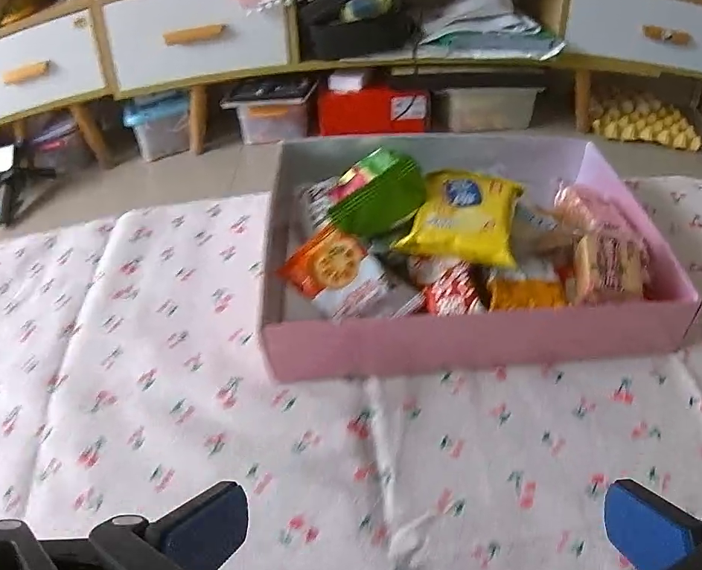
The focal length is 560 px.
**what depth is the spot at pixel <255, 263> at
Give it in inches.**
14.8 inches

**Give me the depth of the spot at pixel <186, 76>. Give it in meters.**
1.039 meters

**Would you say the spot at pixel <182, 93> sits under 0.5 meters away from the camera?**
nope

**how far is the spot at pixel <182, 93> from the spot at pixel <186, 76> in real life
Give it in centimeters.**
8.8 centimeters

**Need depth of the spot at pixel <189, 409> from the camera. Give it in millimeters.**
290 millimeters

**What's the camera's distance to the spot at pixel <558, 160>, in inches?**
16.8 inches

